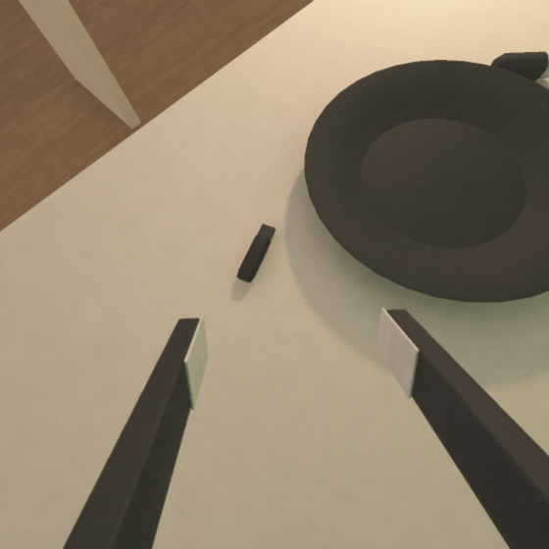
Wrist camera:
For the plate @ column 438, row 178 versus the spot at column 13, row 32, the deeper object is the spot at column 13, row 32.
The camera is separated from the USB stick @ column 256, row 253 by 24.2 cm.
The spot at column 468, row 255 and the plug @ column 524, row 64 differ in depth, and the closer of them is the spot at column 468, row 255.
Of the spot at column 376, row 235 and the spot at column 32, row 127, the one sitting further away is the spot at column 32, row 127.
The distance from the camera to the spot at column 36, row 357 is 23.5 cm.
The depth of the spot at column 289, row 272 is 24.3 cm.
The camera is separated from the spot at column 193, row 14 by 167.8 cm.
A straight line from the spot at column 32, row 127 to the USB stick @ column 256, row 253 would be 182.1 cm long.
